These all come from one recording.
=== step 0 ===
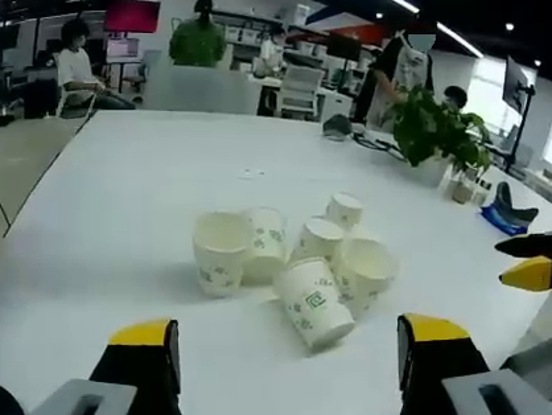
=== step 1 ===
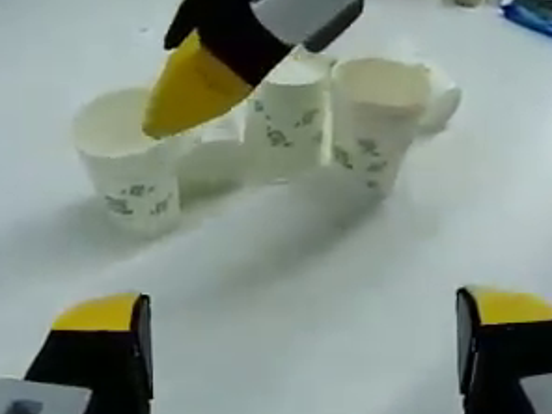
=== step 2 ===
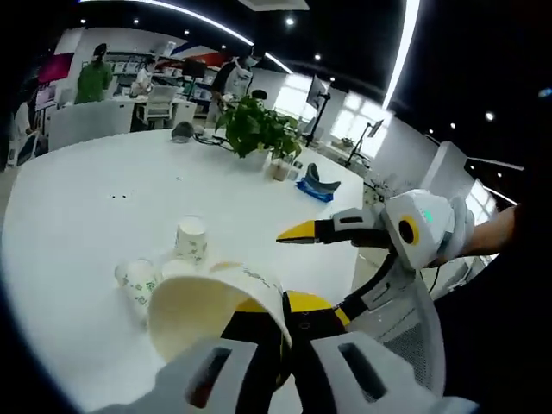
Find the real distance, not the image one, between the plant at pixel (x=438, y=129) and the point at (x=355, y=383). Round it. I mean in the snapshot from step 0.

75 centimetres

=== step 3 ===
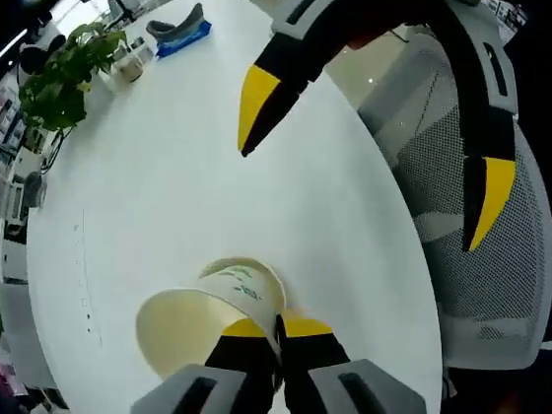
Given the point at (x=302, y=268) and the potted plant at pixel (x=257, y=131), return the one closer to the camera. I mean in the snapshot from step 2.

the point at (x=302, y=268)

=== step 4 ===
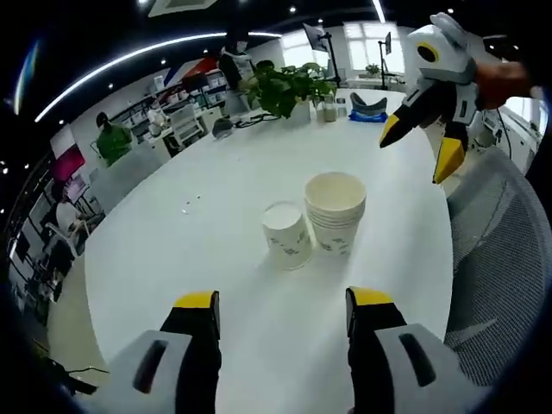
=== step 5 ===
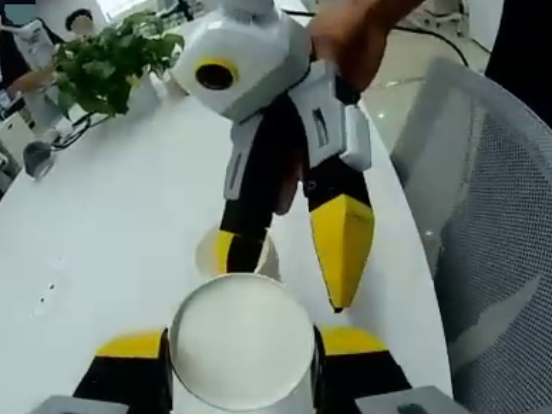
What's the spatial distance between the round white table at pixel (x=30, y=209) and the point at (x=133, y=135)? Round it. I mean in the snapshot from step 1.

13 centimetres

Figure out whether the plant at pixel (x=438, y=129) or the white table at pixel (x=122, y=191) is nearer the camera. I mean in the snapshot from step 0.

the white table

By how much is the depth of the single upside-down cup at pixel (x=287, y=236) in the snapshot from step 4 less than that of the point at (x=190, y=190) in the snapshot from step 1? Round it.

8 centimetres

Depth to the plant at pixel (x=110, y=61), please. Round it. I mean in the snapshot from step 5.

60 centimetres

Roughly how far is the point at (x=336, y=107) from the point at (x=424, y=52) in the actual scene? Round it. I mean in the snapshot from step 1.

33 centimetres

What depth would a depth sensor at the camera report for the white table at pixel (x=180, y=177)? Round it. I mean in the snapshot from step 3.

29 centimetres

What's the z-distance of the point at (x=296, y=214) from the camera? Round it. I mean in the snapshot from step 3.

26 centimetres

